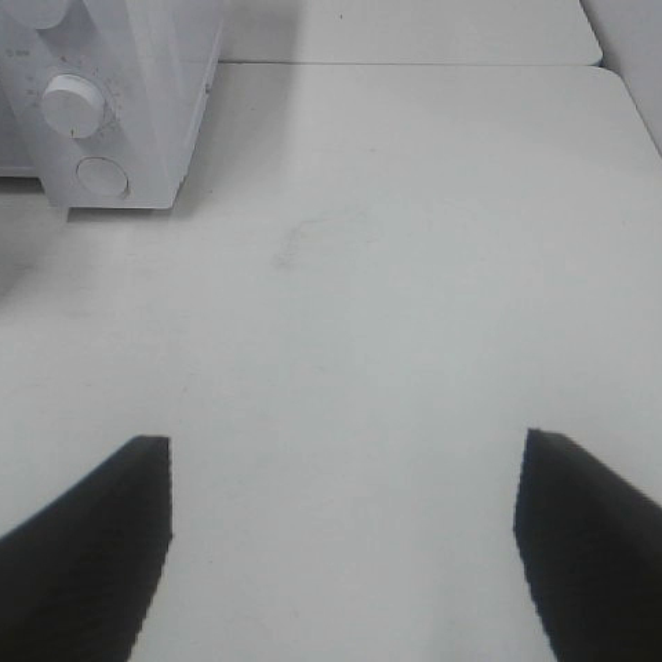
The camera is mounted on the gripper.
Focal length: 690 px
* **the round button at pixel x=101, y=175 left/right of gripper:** left
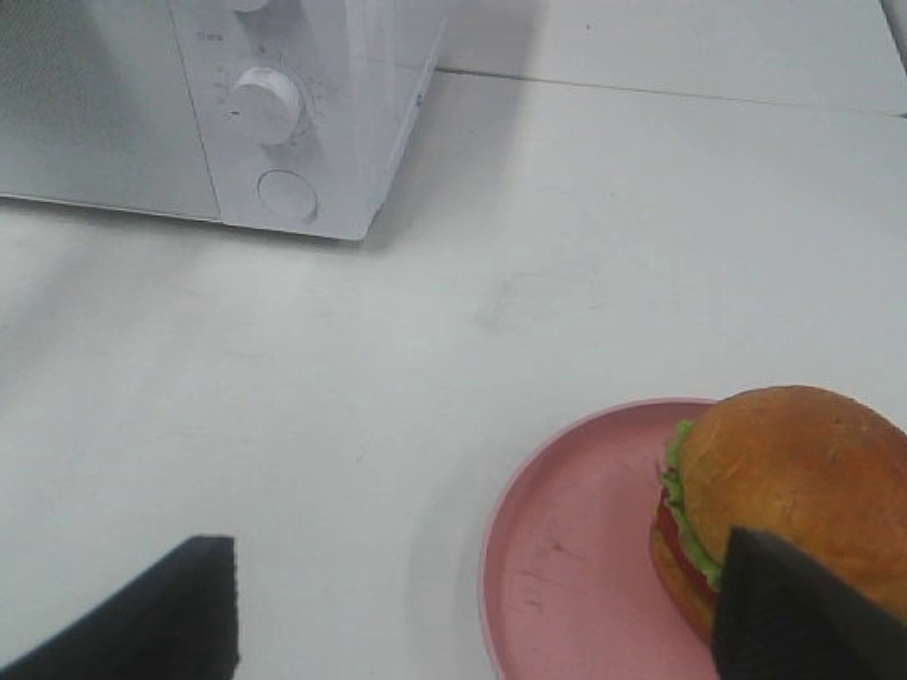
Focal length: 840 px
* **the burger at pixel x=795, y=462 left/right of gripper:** right
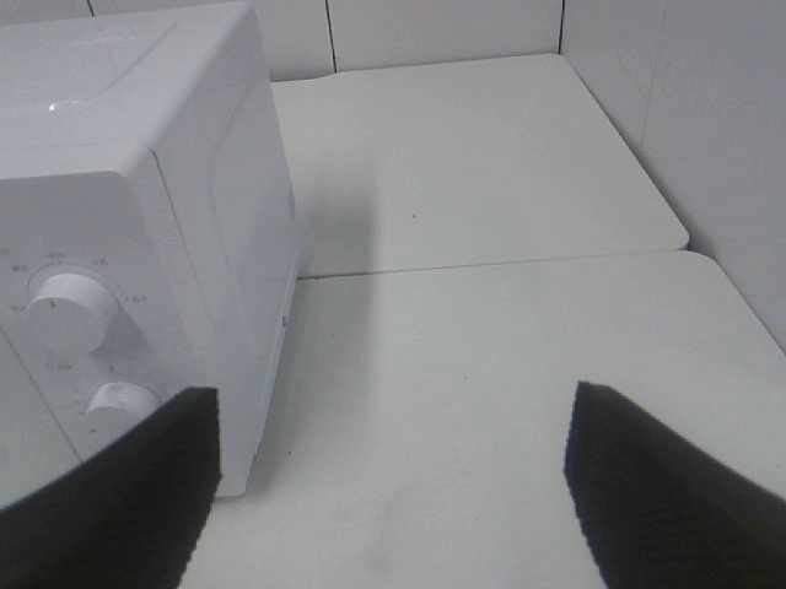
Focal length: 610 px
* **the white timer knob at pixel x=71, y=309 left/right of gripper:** left
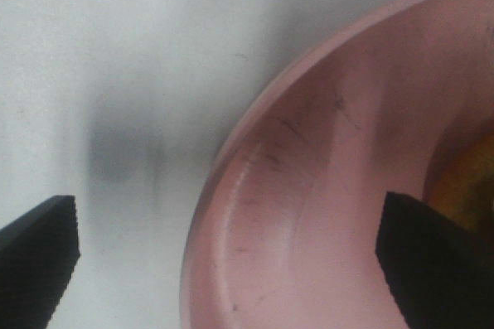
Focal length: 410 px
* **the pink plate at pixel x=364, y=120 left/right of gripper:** right
